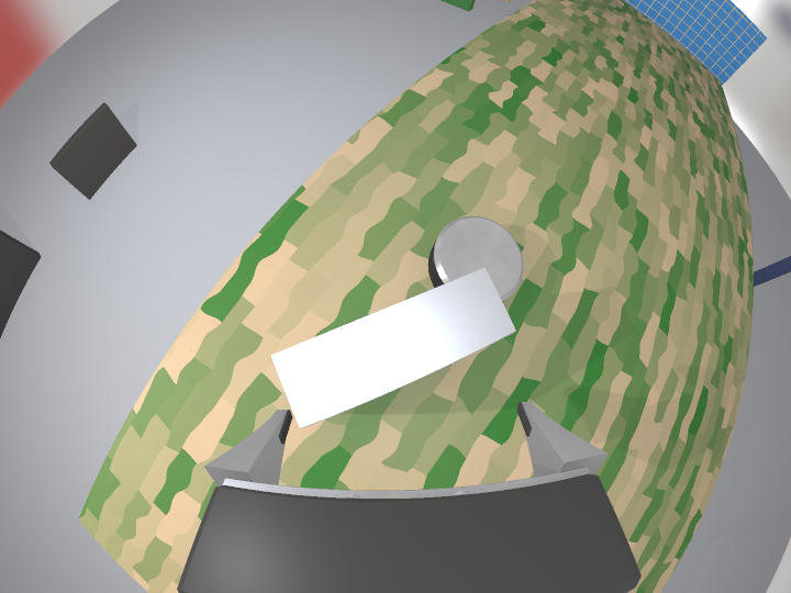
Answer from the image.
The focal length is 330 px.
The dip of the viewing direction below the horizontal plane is 74°.
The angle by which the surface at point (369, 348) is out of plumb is 90°.
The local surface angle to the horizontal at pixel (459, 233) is 0°.
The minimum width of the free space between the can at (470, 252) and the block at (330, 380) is 0.4 centimeters.
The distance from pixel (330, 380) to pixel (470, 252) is 17.0 centimeters.
